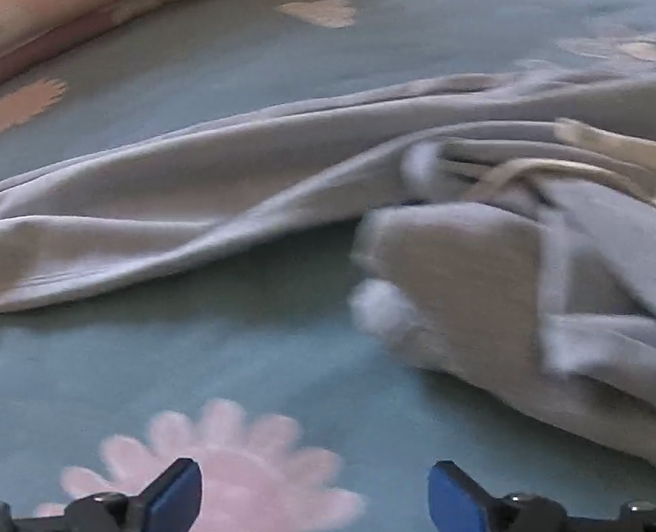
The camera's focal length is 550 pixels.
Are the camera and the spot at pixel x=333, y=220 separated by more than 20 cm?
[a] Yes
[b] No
a

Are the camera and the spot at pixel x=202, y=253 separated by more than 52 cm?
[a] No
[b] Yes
a

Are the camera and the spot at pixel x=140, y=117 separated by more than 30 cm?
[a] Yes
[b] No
a

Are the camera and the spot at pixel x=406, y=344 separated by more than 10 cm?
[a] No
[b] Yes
b

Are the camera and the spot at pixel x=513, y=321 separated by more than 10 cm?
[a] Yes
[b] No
a

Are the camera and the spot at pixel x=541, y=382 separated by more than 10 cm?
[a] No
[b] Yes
b

